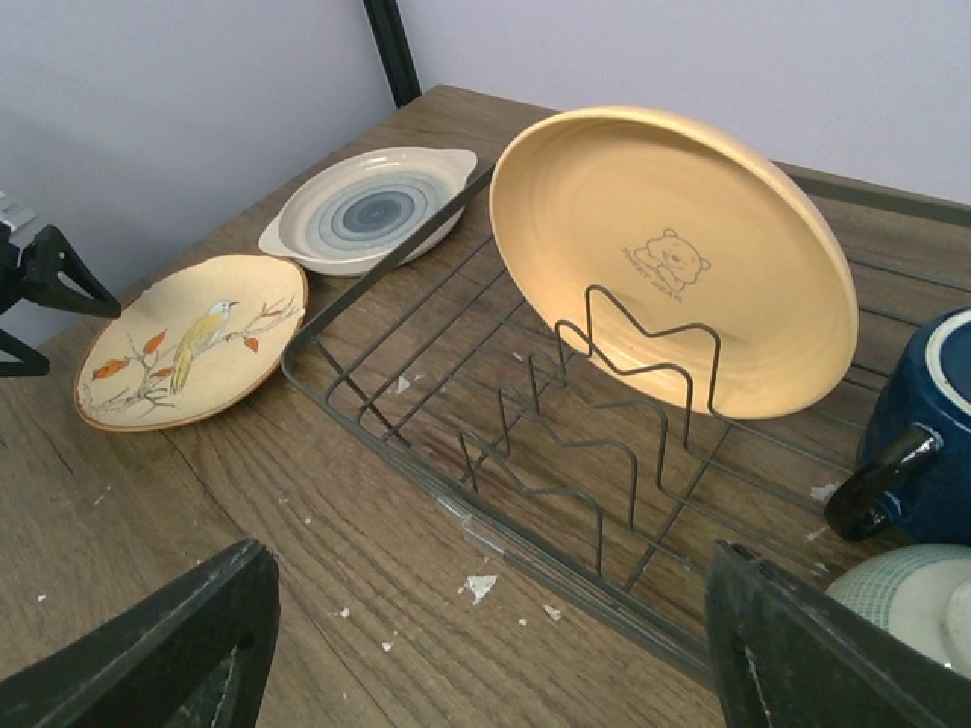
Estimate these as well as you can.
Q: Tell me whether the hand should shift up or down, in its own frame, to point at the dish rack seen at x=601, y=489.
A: Move down.
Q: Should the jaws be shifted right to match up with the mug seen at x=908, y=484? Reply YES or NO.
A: YES.
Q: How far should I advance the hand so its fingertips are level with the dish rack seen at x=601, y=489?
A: Still 214 mm.
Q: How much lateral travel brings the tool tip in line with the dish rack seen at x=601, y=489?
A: Something like 66 mm right.
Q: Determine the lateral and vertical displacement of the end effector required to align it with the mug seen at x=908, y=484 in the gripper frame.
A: The gripper should go 183 mm right and 85 mm down.
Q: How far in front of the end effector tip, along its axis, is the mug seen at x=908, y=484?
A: I'd say 141 mm.
